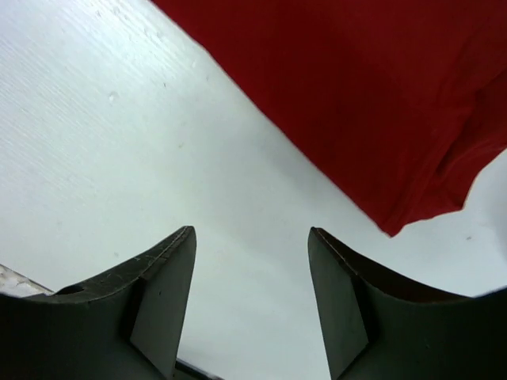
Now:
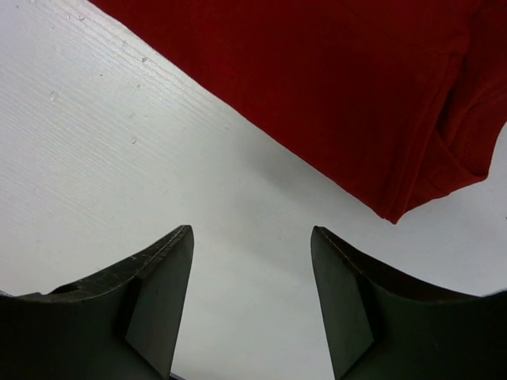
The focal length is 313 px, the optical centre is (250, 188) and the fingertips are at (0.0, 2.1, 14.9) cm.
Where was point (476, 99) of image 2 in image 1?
[468, 151]
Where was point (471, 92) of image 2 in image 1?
[466, 146]
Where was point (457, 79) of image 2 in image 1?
[458, 136]
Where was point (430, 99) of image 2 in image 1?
[437, 148]
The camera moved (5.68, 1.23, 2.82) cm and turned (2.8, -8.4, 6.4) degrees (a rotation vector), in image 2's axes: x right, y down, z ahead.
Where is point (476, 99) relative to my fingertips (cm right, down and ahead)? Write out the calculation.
Same point in image 1: (468, 151)
Lens distortion: small
Corrected for the turn = (468, 151) rotated by (-2.8, 8.4, -6.4) degrees = (537, 133)
Parallax in x = 537 - 476 = 61 px
Pixels from centre = 537 - 250 = 287 px
Depth = (focal length · move right - pixels from centre · move ahead) / parallax = (313 · 5.68 - 287 · 2.82) / 61 = (1777.84 - 809.34) / 61 = 968.5 / 61 = 15.9 cm
Right of the camera = (x - centre x) · depth / focal length = (476 - 250) · 15.9 / 313 = 11.5 cm
Down from the camera = (y - centre y) · depth / focal length = (99 - 188) · 15.9 / 313 = -4.5 cm
Offset = (right, down, depth) - fingertips = (11.5, -4.5, 15.9) - (0.0, 2.1, 14.9) = (11.5, -6.6, 1.0) cm
Between the fingers? no
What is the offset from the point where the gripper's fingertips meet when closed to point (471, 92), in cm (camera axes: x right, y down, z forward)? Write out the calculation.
Same point in image 1: (466, 146)
Lens distortion: small
Corrected for the turn = (466, 146) rotated by (-2.8, 8.4, -6.4) degrees = (533, 128)
Parallax in x = 533 - 471 = 62 px
Pixels from centre = 533 - 250 = 283 px
Depth = (focal length · move right - pixels from centre · move ahead) / parallax = (313 · 5.68 - 283 · 2.82) / 62 = (1777.84 - 798.06) / 62 = 979.78 / 62 = 15.8 cm
Right of the camera ≈ 11.3 cm
Down from the camera ≈ -4.9 cm
Offset = (right, down, depth) - fingertips = (11.3, -4.9, 15.8) - (0.0, 2.1, 14.9) = (11.3, -7.0, 0.9) cm
Between the fingers? no
